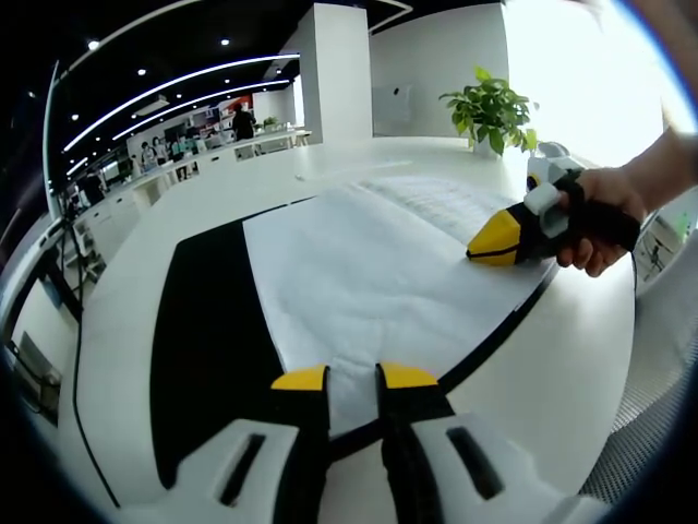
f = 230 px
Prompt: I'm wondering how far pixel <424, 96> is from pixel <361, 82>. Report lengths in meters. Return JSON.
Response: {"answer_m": 0.84}

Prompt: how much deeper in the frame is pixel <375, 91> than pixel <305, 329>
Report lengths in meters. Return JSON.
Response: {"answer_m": 2.75}

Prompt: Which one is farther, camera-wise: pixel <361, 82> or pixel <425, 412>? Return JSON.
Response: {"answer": "pixel <361, 82>"}

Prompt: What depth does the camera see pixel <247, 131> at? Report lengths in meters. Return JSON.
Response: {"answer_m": 3.52}

